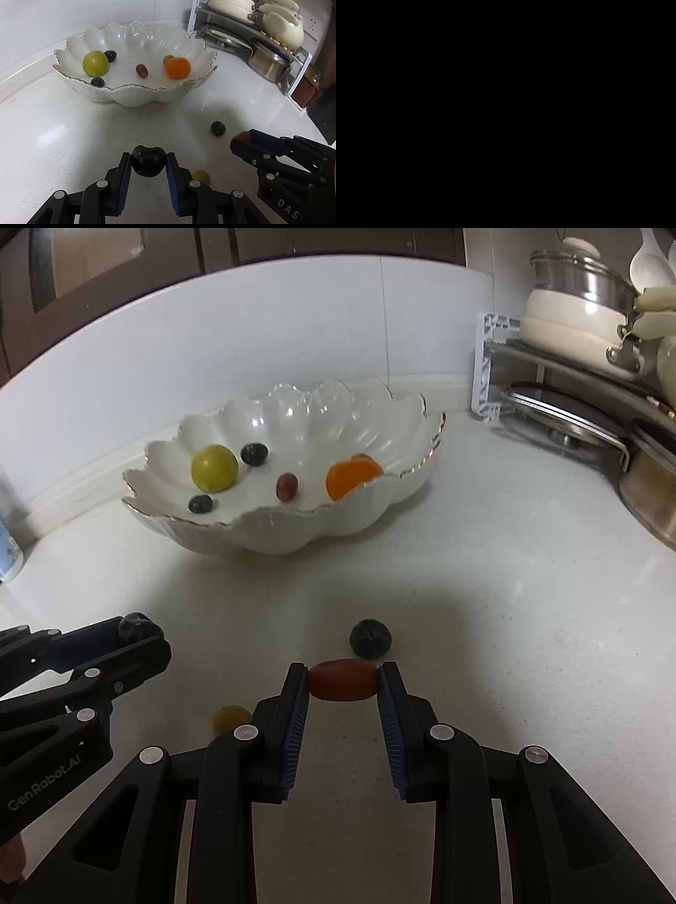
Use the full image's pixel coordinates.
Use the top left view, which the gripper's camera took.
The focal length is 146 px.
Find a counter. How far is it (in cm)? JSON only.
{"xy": [55, 136], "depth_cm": 17.4}
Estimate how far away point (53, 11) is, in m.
0.19
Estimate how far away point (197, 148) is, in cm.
17.9
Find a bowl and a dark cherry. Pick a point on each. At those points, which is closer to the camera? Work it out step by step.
Bowl: at (136, 98), depth ≈ 16.0 cm
Dark cherry: at (149, 161), depth ≈ 10.9 cm
Depths: 10.9 < 16.0
Closer to the camera: dark cherry
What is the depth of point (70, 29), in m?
0.25
